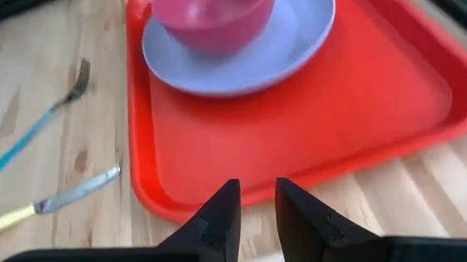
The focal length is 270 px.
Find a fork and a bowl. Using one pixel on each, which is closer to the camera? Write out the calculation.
Fork: at (78, 89), depth ≈ 40.7 cm
Bowl: at (196, 10), depth ≈ 36.8 cm
Compare the depths: 36.8 < 40.7
Closer: bowl
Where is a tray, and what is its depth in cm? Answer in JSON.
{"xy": [387, 95], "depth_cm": 28.2}
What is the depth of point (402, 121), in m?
0.26
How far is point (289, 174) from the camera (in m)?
0.26
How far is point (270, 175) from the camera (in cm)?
26.7
